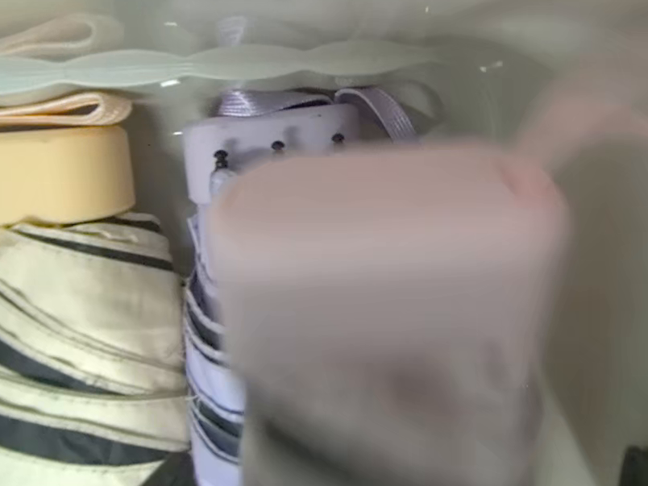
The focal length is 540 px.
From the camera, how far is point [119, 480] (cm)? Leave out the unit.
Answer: 16.6
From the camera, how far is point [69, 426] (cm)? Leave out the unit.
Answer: 16.2
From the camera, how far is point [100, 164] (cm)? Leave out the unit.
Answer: 15.9
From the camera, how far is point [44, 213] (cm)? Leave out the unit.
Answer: 15.8
